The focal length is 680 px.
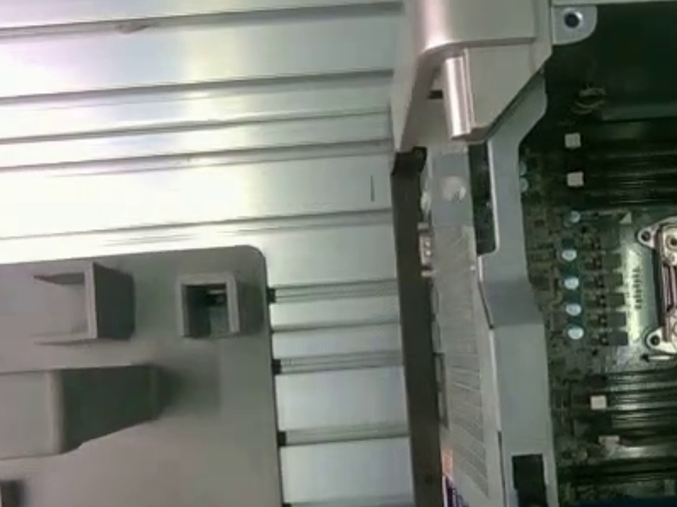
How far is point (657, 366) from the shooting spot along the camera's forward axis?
0.346 metres

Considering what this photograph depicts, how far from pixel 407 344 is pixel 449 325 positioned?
0.226 feet

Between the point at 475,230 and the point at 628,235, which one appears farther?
the point at 628,235

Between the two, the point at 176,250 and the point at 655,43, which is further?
the point at 176,250

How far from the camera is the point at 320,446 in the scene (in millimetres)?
364

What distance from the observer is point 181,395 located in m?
0.363

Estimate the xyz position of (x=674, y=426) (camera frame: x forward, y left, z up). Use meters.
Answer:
(0.341, -0.178, -0.091)

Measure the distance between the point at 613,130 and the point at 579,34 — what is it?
162 millimetres

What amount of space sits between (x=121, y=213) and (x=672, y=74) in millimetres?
289

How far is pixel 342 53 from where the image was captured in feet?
1.288

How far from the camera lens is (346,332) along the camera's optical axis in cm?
37.3

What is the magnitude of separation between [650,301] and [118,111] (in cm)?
31.1

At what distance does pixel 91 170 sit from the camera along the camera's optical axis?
1.274ft

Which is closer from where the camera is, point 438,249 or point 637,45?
point 637,45

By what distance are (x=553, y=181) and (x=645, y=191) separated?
5.0cm

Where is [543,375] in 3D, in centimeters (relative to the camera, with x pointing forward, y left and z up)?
(20.0, -6.2, -3.7)

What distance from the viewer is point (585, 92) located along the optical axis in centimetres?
32.5

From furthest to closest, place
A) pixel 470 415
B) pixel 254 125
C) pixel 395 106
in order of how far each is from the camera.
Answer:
1. pixel 254 125
2. pixel 395 106
3. pixel 470 415

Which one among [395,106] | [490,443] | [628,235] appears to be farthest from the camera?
[628,235]

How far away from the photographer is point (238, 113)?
391mm

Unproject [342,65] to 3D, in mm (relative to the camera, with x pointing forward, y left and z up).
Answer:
(392, -3, 105)

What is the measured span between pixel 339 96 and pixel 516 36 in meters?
0.184

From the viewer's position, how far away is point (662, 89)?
0.328m
